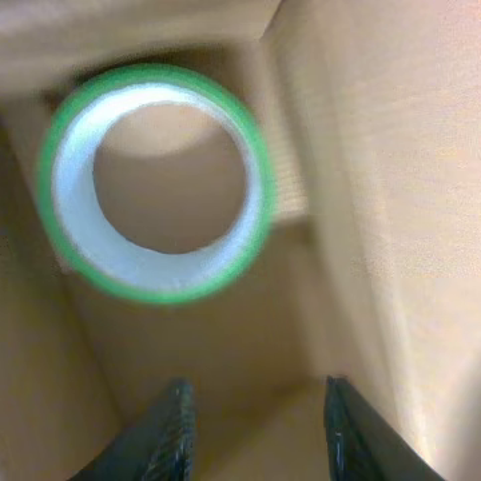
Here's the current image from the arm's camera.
- side shift to align with the green tape roll (millimetres): left 55
- the green tape roll camera depth (millimetres): 199
